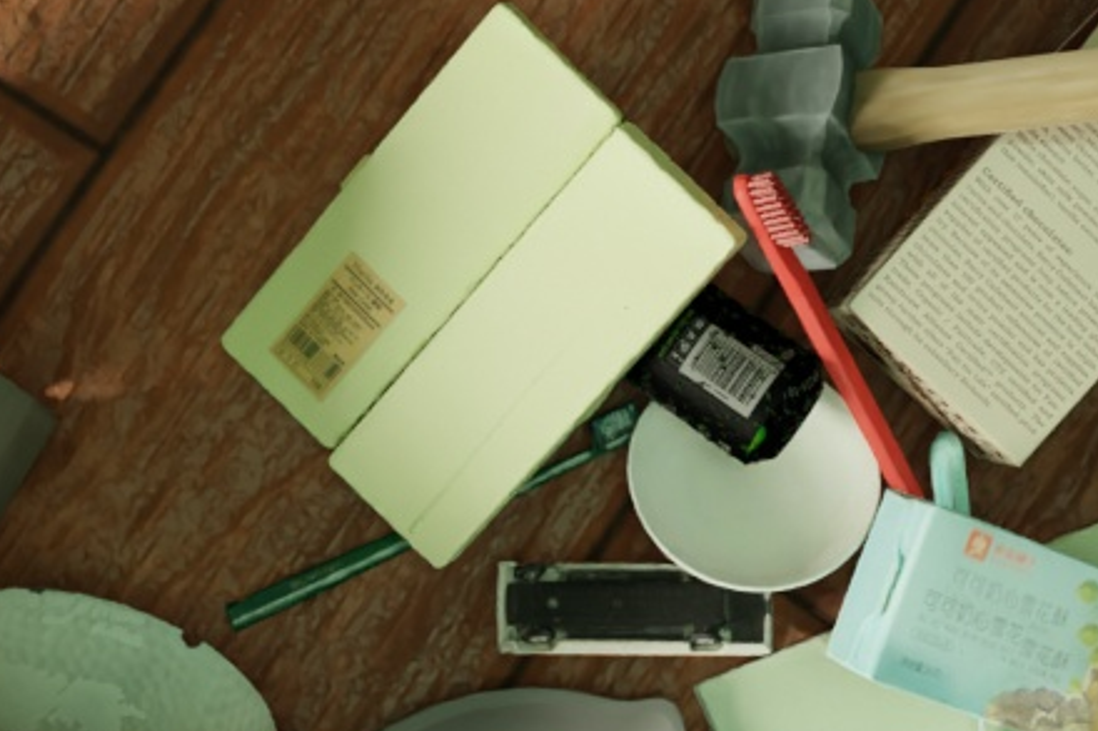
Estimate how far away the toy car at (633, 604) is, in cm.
94.4
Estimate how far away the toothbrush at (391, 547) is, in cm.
94.1
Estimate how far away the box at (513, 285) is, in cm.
89.5
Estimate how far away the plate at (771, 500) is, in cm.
94.3
